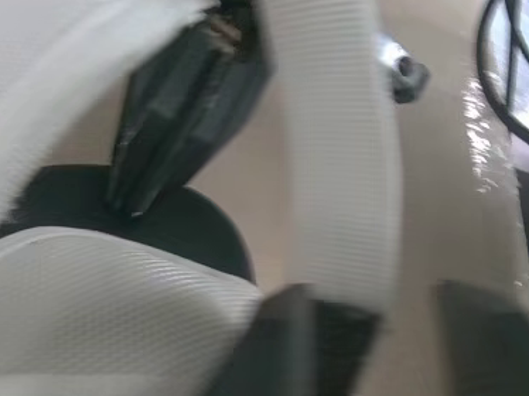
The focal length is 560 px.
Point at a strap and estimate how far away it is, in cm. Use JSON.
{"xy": [328, 123], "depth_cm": 9.6}
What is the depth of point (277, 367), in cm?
7.1
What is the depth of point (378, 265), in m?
0.093
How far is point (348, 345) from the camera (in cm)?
8.8
